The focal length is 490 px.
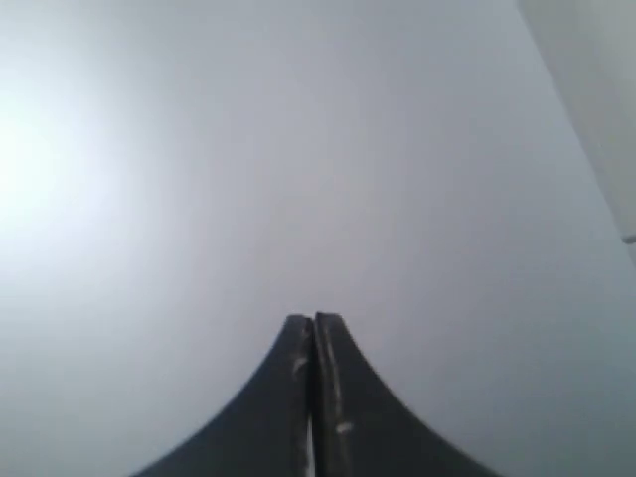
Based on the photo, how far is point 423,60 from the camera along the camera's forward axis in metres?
0.49

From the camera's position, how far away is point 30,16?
438 mm

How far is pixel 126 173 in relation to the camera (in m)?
0.41

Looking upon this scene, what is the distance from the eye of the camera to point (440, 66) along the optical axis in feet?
1.60

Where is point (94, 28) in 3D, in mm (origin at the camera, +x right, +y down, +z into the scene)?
(-199, -170, 444)

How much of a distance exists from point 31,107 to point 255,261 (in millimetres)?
229

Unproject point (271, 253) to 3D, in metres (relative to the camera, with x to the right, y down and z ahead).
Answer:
(-0.038, 0.030, 0.412)

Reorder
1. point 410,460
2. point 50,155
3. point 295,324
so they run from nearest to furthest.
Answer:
point 410,460 → point 295,324 → point 50,155

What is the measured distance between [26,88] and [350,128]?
28.1 cm

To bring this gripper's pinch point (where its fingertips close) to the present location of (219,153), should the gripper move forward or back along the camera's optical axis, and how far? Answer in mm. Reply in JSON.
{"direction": "forward", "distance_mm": 309}

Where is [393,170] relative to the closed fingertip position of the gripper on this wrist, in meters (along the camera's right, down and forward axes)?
(0.071, -0.076, 0.330)

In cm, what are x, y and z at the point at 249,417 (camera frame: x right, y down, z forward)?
(-1.0, 3.0, 7.3)

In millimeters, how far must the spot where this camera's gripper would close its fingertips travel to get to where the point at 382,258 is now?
311

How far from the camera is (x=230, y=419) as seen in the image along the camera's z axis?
73 millimetres

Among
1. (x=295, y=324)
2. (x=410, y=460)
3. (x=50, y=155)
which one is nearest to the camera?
(x=410, y=460)

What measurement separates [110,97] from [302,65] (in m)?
0.17

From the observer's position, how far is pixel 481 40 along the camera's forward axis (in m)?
0.50

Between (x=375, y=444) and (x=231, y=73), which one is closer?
(x=375, y=444)

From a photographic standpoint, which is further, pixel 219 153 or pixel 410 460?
pixel 219 153

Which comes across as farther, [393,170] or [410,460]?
[393,170]

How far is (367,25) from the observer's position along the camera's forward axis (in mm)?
487

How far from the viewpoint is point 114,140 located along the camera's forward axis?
1.373 feet

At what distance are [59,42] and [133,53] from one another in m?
0.06

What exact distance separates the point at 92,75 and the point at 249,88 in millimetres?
136

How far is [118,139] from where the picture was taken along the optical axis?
41.9cm

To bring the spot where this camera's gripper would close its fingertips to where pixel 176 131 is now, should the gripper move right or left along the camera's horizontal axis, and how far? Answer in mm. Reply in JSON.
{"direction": "left", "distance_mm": 122}

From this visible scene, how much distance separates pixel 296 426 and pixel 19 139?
42.4 centimetres
